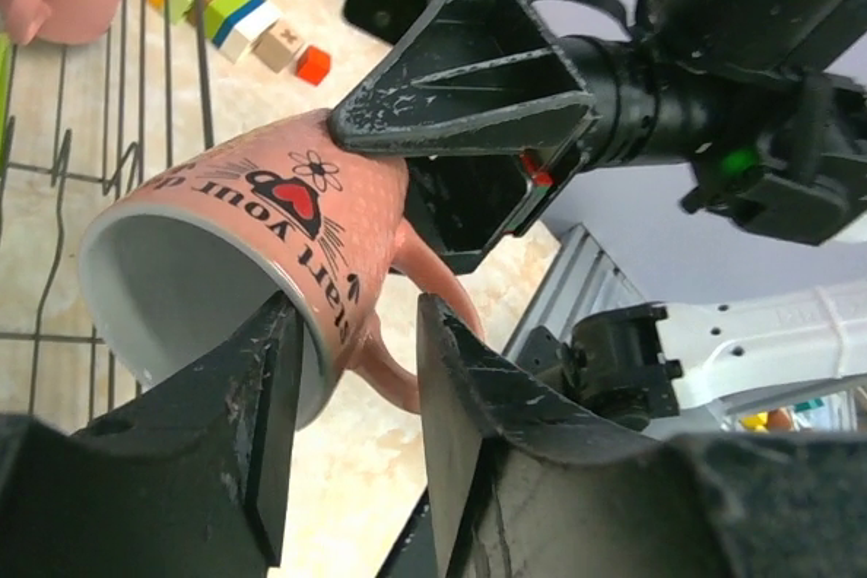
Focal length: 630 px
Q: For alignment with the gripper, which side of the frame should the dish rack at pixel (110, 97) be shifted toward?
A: right
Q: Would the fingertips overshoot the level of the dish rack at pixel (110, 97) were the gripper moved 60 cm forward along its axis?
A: yes
